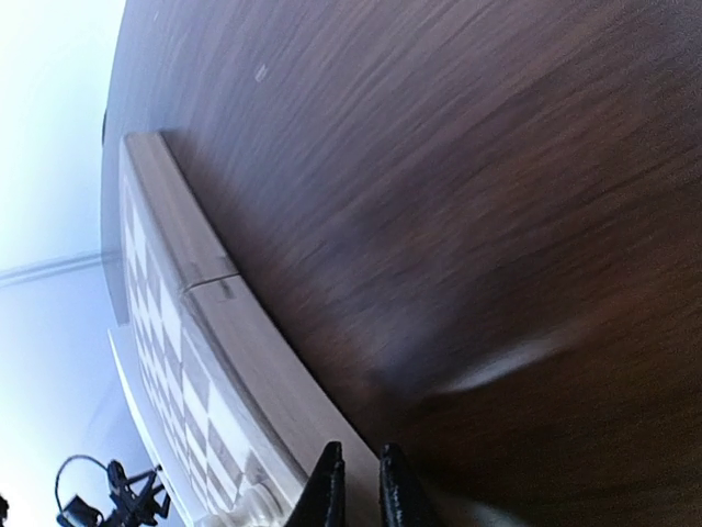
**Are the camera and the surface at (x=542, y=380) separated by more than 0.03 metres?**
yes

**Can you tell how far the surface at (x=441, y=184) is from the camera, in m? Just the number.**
0.070

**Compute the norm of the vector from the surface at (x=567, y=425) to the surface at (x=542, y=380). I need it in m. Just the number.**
0.011

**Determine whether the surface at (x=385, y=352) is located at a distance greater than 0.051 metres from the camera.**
yes

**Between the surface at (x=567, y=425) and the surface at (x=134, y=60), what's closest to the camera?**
surface at (x=567, y=425)

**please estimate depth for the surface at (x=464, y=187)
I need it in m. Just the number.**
0.067

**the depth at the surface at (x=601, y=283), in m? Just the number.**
0.051

